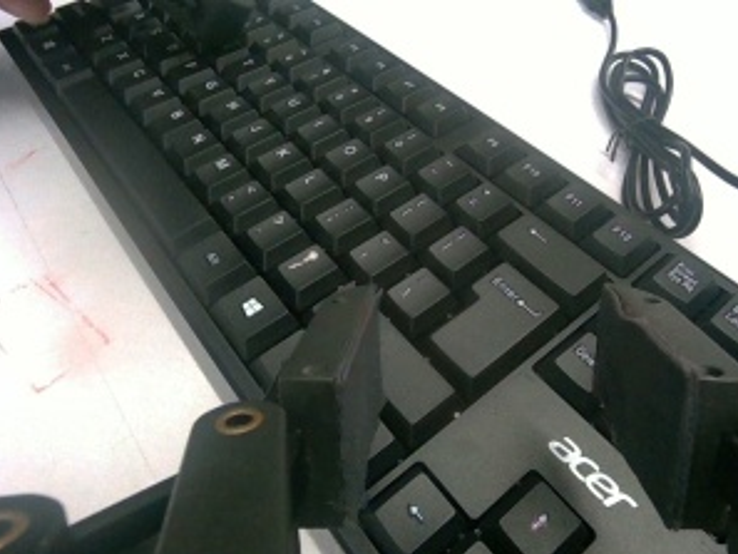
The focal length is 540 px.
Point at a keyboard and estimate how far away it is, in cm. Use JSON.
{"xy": [301, 175], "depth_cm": 18.5}
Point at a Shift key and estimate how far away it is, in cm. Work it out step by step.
Position in the image: (510, 321)
Opposite edges: (469, 308), (521, 361)
Size in the image = √((521 - 469)² + (361 - 308)²) = 74 px
Real size ≈ 2.0 cm
Depth = focal length · real size / size in the image = 540 · 2.0 / 74 = 14.6 cm
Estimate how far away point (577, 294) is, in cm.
14.9
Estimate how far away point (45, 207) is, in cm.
19.9
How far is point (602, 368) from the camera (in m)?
0.098
